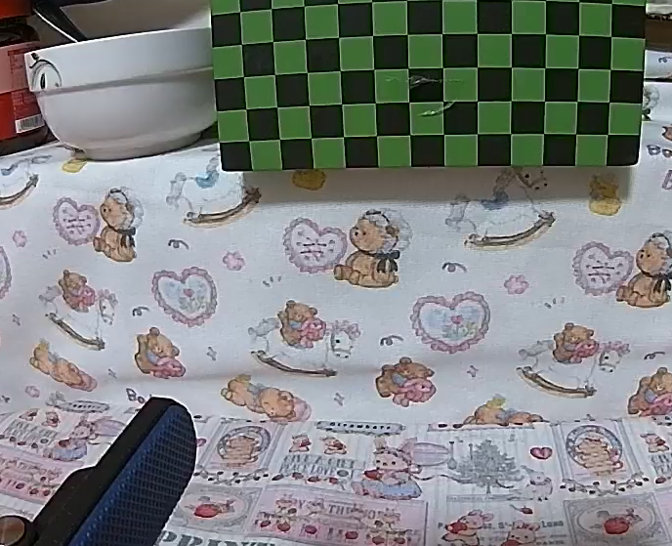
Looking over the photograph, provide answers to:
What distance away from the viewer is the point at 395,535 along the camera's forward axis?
9.02 inches

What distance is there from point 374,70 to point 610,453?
205 millimetres

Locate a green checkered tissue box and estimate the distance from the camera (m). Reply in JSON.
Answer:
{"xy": [428, 19], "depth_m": 0.208}

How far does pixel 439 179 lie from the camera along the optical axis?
253 millimetres

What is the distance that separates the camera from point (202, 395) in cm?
32.4

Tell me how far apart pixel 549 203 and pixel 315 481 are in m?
0.163

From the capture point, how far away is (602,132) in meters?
0.214

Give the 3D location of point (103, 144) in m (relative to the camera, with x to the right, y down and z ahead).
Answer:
(-0.118, -0.061, 0.279)

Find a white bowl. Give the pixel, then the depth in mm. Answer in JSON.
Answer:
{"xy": [125, 97], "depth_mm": 259}

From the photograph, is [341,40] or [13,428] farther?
[13,428]

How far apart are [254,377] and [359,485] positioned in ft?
0.275

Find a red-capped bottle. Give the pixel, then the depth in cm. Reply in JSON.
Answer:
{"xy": [3, 77], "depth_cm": 32.6}

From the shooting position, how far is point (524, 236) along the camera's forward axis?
256 millimetres

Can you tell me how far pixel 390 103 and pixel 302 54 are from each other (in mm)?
39

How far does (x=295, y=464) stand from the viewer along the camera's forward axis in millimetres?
276

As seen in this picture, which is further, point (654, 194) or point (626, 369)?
point (626, 369)

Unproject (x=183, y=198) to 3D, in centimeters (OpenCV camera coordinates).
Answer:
(-7.3, -3.4, 27.8)

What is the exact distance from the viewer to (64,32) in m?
0.332

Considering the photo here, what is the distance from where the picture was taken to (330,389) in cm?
30.5
